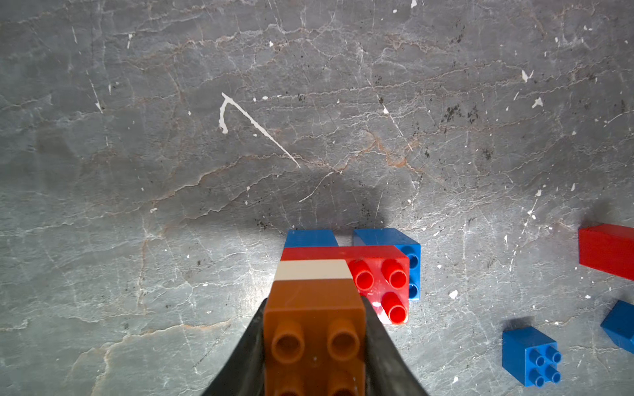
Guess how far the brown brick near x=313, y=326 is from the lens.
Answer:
7 cm
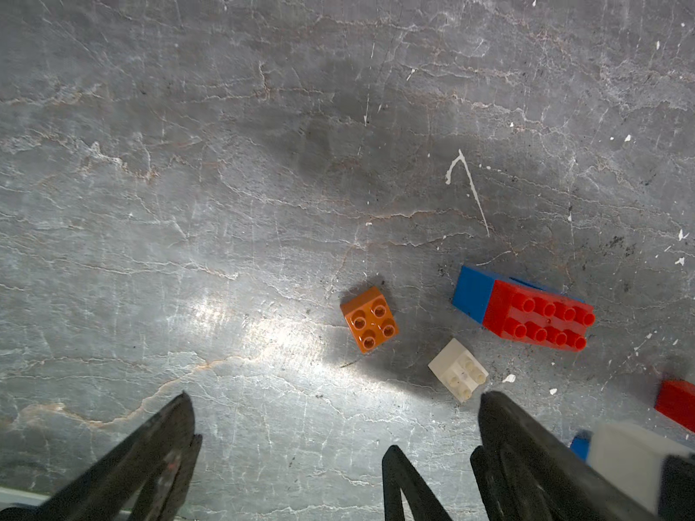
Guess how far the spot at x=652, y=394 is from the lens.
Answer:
31 cm
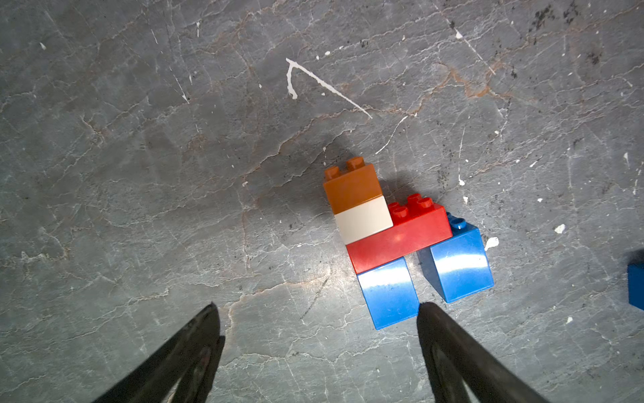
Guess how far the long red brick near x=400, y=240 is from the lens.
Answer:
14 cm
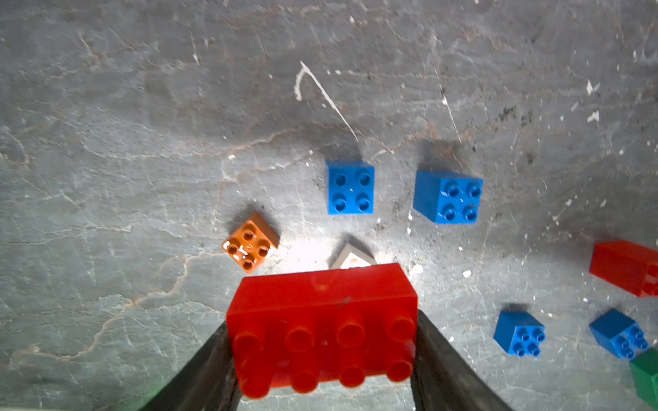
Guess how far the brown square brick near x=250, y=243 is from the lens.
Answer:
18 cm
